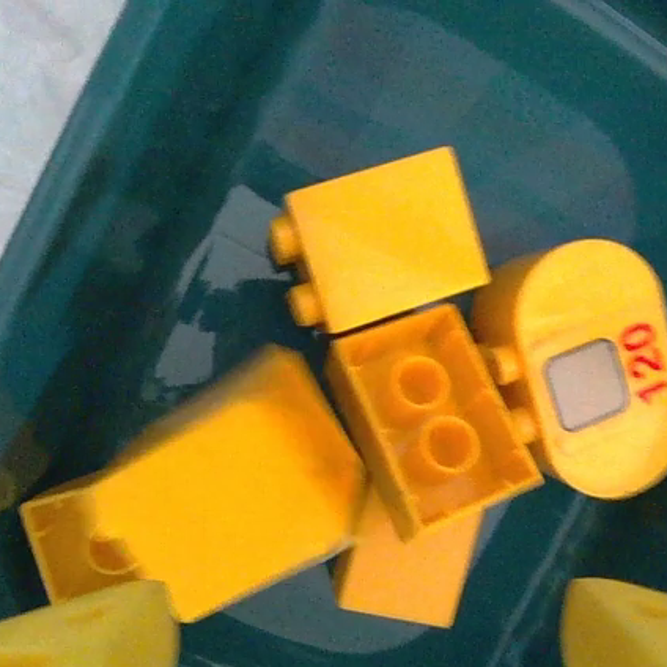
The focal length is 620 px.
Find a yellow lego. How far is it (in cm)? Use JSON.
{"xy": [381, 239], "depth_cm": 13.3}
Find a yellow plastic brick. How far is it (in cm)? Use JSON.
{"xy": [427, 417], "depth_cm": 13.6}
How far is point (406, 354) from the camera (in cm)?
14.0
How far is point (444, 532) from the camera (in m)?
0.16
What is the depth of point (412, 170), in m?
0.13
